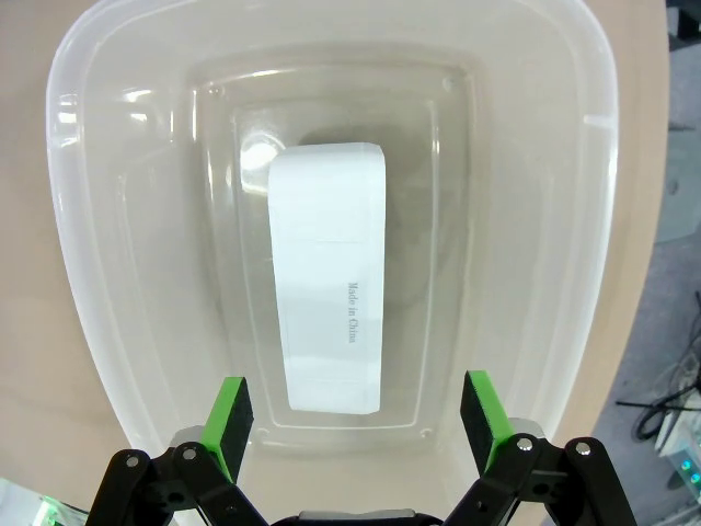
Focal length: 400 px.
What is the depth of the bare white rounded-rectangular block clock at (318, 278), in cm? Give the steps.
Real span ≈ 4.6 cm
Edge pixels: (274, 278), (383, 278)
Apparent span = 383 − 274 = 109 px
Distance = focal length × real span / apparent span = 400 × 4.6 / 109 = 16.9 cm
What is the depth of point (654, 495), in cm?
183.7
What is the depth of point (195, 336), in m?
0.249
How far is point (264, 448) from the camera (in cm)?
31.2
